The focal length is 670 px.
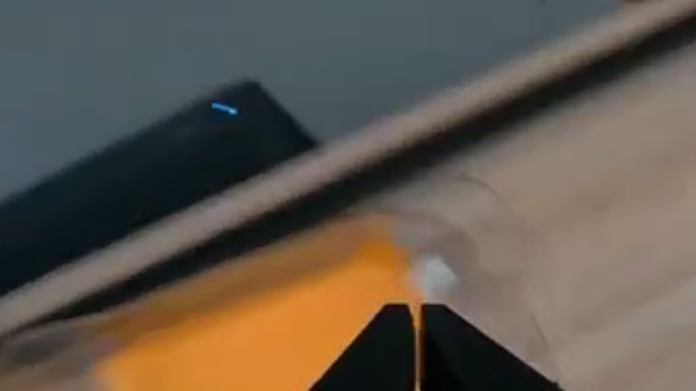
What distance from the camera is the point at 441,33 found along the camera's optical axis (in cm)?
144.2

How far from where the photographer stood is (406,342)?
8.8 centimetres

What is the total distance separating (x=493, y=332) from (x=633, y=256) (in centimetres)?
10.1

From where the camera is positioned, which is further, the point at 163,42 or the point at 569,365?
the point at 163,42

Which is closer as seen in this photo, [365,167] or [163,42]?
[365,167]

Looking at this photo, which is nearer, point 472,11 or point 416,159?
point 416,159

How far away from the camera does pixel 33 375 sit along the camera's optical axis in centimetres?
39.1

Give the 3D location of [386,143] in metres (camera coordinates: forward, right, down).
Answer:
(0.411, 0.024, -0.032)

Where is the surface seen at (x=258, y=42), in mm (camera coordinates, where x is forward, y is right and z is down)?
(1432, -189, -323)

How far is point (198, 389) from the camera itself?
382 millimetres

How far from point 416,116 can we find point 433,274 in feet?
0.325

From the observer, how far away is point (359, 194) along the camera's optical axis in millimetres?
415

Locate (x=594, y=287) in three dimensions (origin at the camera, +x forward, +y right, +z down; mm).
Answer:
(404, 152, 57)

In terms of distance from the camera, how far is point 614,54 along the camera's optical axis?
429 mm

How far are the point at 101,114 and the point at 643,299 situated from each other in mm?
1228

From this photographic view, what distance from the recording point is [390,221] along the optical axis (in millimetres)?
414

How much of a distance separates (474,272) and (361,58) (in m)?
1.074

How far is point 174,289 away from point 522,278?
0.211 meters

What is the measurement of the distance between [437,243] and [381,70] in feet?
3.441

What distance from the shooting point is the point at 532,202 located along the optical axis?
1.370 feet

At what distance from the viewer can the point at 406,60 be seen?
142.6 centimetres
